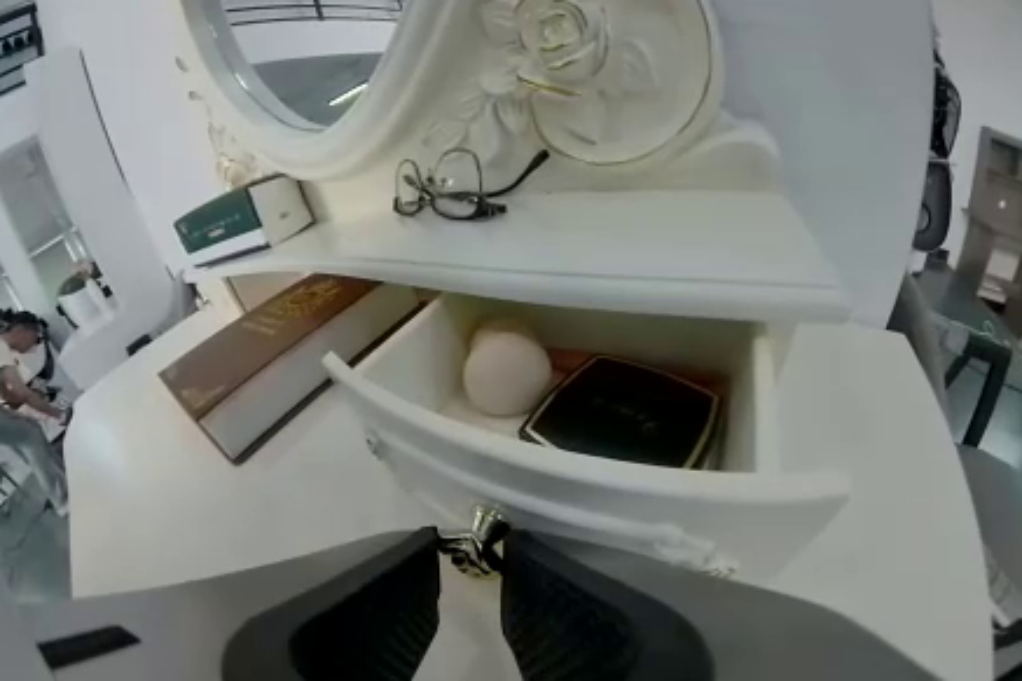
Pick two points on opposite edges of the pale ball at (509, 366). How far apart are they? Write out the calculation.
True size ≈ 5.3 cm
Opposite edges: (494, 418), (521, 328)
Size in pixels = sqrt((521 - 494)^2 + (418 - 328)^2) = 94 px
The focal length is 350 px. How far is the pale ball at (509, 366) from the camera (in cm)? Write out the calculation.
Distance = focal length * true size / size in pixels = 350 * 5.3 / 94 = 19.7 cm
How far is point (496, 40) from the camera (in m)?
0.20
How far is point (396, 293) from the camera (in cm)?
32.3
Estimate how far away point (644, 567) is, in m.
0.07
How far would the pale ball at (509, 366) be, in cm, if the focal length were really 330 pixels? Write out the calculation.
Distance = focal length * true size / size in pixels = 330 * 5.3 / 94 = 18.6 cm
